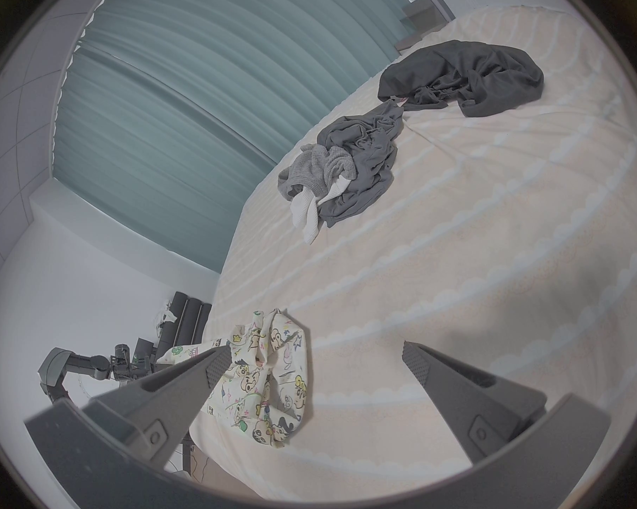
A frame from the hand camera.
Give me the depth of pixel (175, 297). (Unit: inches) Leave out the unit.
67.0
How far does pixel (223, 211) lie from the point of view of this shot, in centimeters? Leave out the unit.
165.3
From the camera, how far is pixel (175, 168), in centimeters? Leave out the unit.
124.5
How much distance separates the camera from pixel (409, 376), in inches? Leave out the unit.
5.7
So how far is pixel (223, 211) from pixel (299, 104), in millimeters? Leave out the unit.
1187
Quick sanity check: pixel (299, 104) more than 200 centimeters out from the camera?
no
